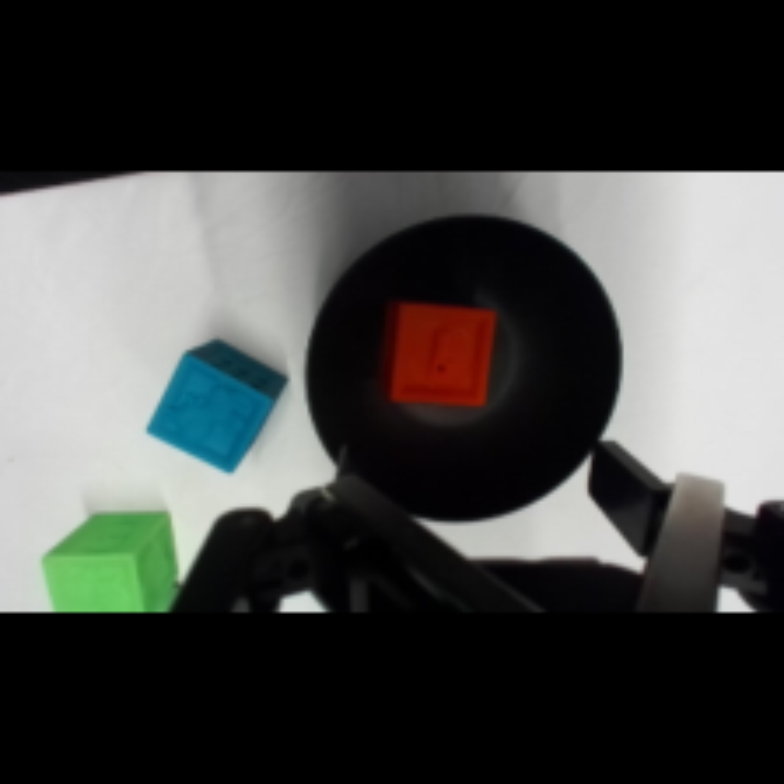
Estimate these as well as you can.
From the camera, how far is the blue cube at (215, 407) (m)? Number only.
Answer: 0.24
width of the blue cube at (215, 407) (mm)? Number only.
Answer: 55
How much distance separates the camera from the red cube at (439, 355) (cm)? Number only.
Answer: 23
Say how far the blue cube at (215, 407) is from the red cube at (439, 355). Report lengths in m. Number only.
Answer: 0.13
